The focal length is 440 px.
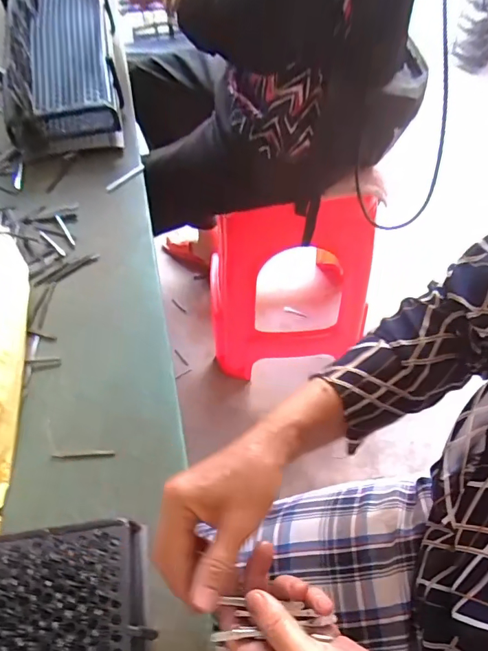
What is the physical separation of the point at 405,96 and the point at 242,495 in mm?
795

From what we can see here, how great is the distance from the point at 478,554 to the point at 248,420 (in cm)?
88.7

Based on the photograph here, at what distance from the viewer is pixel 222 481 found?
0.271 metres

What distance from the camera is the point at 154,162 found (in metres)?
0.916

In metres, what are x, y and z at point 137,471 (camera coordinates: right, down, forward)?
(-0.107, 0.156, 0.422)

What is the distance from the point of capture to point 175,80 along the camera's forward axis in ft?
3.888

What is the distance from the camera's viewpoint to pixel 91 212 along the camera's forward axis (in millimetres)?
698

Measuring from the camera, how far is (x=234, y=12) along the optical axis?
2.462ft

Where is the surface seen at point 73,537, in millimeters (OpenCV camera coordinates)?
(-136, 173, 316)

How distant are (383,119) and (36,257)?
58.9 cm

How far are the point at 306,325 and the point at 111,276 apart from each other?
0.851 metres

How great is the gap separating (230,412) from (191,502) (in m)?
0.875

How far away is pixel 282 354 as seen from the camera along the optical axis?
45.94 inches

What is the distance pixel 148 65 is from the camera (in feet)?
3.903

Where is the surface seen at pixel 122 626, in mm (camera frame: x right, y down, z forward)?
(-90, 221, 270)

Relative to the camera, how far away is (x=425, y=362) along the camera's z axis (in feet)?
1.165

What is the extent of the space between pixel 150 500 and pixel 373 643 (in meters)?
0.250

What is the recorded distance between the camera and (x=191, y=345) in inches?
51.35
